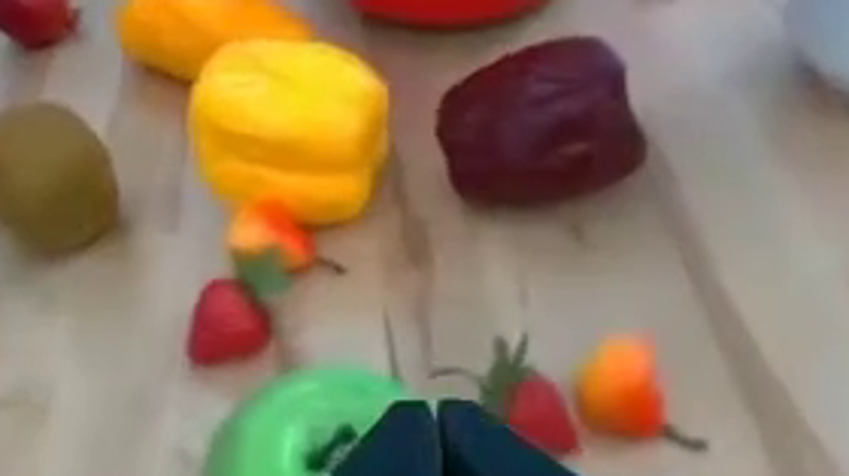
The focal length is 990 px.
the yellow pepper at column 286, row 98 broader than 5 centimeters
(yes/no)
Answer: yes
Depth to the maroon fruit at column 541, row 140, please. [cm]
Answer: Its depth is about 38.7 centimeters.
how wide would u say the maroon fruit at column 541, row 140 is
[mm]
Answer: Somewhere near 74 millimeters.
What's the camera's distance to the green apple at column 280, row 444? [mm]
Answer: Estimated at 275 millimeters.
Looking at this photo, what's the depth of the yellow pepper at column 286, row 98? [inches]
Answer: The camera is 15.8 inches from the yellow pepper at column 286, row 98.
